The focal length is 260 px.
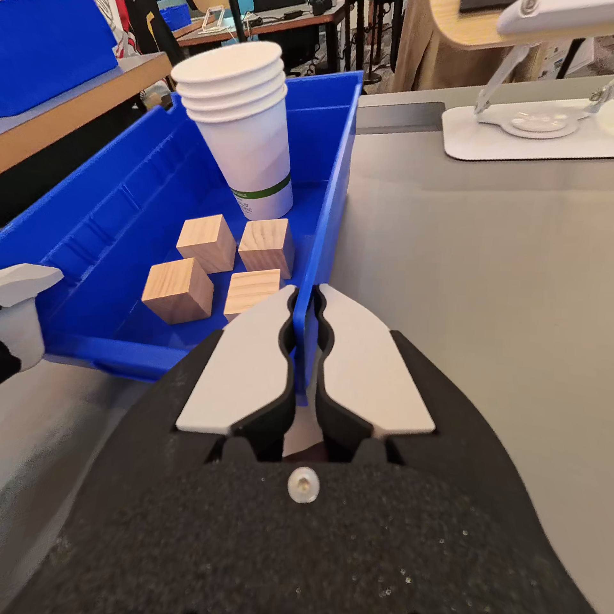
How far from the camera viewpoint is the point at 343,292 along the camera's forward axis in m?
0.233

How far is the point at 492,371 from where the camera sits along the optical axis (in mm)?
175

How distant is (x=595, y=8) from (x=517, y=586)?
367 millimetres

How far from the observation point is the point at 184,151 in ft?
0.993

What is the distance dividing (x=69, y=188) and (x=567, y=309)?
0.390m

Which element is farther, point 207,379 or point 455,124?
point 455,124

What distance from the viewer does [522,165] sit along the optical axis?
30.7 cm

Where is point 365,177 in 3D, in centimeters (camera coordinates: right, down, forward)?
(7.7, -17.1, 34.0)

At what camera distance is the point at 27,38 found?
1.252ft

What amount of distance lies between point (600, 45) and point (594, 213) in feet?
13.412

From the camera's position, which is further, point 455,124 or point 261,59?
point 455,124

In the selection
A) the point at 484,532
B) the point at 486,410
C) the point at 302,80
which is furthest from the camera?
the point at 302,80

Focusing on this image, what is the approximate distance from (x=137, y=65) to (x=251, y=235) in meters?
0.561

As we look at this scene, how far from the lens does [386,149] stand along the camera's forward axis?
0.375 m

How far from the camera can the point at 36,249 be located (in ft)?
0.596

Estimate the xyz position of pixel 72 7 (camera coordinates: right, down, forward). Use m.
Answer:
(-0.392, -0.500, 0.430)

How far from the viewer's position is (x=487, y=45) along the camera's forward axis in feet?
0.778

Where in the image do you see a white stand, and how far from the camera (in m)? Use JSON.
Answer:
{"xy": [531, 133], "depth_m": 0.330}
